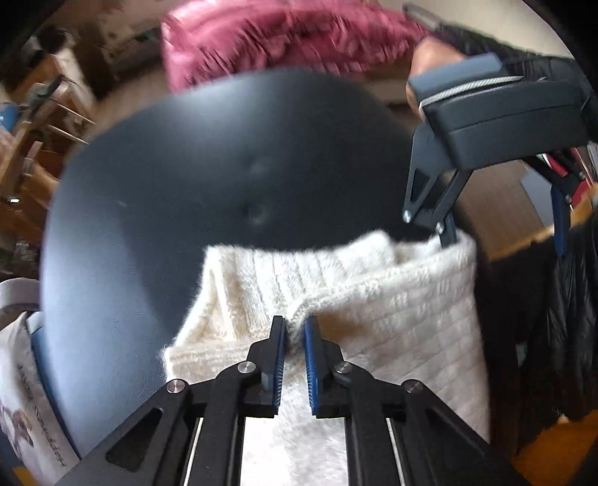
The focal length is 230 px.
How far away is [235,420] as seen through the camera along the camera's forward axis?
56 millimetres

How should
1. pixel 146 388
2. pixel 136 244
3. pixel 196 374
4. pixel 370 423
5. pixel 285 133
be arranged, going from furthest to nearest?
pixel 285 133 → pixel 136 244 → pixel 146 388 → pixel 196 374 → pixel 370 423

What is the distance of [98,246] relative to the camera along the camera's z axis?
0.645 ft

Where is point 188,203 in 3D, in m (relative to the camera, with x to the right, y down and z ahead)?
(-0.112, -0.059, 0.218)

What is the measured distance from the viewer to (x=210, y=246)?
0.682ft

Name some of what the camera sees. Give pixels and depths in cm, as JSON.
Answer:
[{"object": "dark round upholstered seat", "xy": [179, 209], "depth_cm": 21.5}, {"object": "cream knitted sweater", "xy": [392, 310], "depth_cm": 15.4}]

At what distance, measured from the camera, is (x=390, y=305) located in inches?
5.99

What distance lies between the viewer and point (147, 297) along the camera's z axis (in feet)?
0.62

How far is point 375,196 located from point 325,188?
0.06 m

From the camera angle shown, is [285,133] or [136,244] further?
[285,133]

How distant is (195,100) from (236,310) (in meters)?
0.33

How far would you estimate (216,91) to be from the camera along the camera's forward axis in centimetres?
27.6

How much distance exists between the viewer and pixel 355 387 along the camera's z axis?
7.0 centimetres

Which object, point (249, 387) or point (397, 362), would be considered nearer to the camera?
point (249, 387)

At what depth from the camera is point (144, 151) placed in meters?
0.24

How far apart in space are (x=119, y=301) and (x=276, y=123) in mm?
281

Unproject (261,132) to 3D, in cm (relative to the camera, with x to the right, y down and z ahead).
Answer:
(-4.2, -15.8, 25.2)

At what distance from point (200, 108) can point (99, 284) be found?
0.27 m
